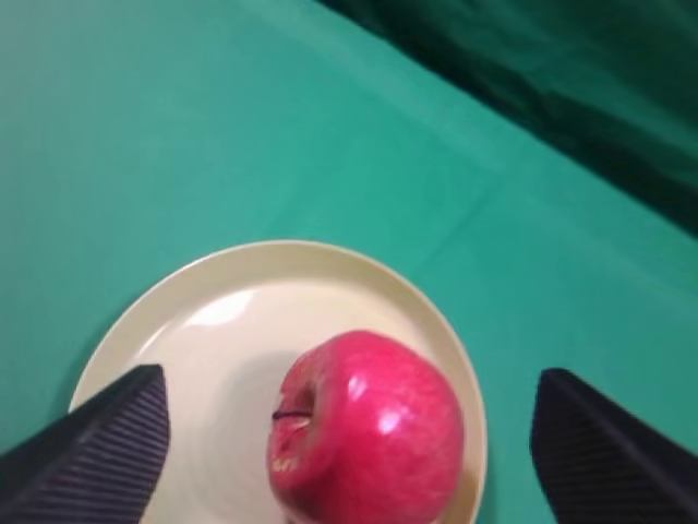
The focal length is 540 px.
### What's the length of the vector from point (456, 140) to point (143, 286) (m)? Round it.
approximately 0.22m

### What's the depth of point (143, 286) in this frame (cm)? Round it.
approximately 29cm

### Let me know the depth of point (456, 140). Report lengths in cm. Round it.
approximately 36cm

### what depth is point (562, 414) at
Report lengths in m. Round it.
approximately 0.10m

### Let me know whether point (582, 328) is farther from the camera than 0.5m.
no

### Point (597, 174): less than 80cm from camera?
yes

